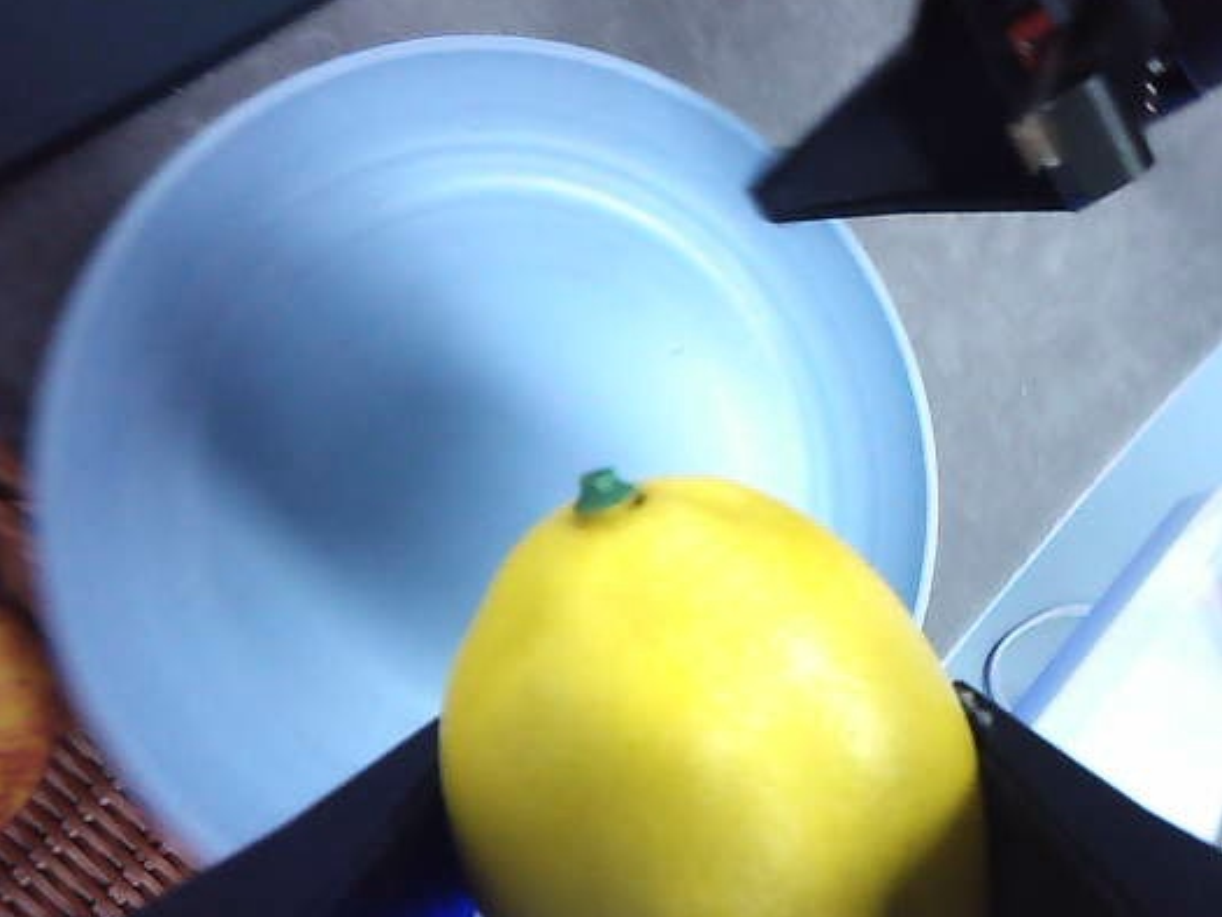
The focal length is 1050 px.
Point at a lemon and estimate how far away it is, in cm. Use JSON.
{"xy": [711, 757], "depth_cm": 9.7}
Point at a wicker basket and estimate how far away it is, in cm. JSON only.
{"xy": [80, 855], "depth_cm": 27.7}
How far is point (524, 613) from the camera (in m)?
0.109
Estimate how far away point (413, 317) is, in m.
0.287
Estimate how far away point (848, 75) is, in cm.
44.0
